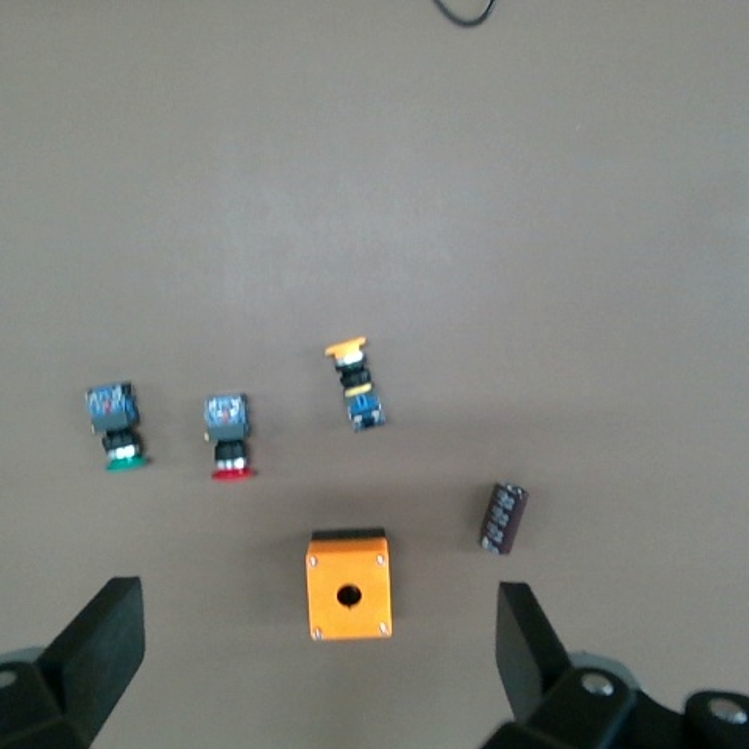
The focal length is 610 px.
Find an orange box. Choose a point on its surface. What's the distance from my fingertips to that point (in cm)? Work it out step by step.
Where the fingertips would meet: at (326, 596), depth ≈ 16.4 cm
Orange box: at (347, 560), depth ≈ 52.4 cm
Ahead = object depth - fingertip depth = 52.4 - 16.4 = 36.0 cm
Right of the fingertips ≈ -0.5 cm
Down from the fingertips ≈ 10.0 cm
Distance = sqrt(ahead^2 + right^2 + down^2) = sqrt(36.0^2 + (-0.5)^2 + 10.0^2) = 37.4 cm
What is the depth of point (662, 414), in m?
0.571
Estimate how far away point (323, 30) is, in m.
0.535
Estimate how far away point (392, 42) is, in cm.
53.6
